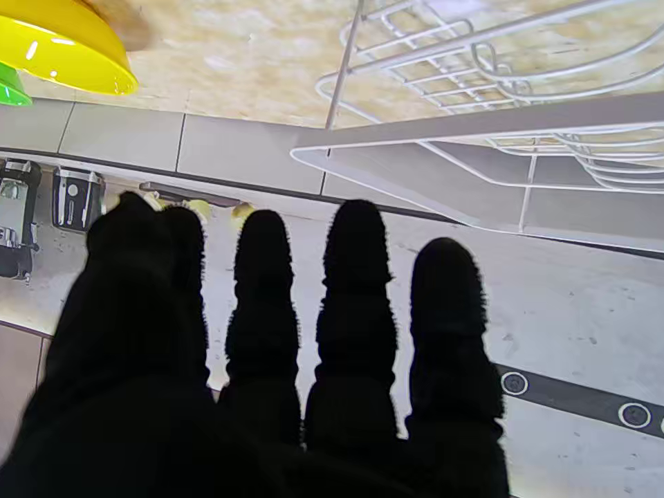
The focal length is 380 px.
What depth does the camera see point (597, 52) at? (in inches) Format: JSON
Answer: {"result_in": 10.3}
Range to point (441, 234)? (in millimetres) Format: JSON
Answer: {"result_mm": 521}
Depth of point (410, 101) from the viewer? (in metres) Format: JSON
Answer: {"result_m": 0.384}
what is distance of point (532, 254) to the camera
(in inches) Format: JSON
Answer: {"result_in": 20.1}
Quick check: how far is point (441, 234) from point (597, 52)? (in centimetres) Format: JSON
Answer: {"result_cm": 28.2}
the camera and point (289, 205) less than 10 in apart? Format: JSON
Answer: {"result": false}
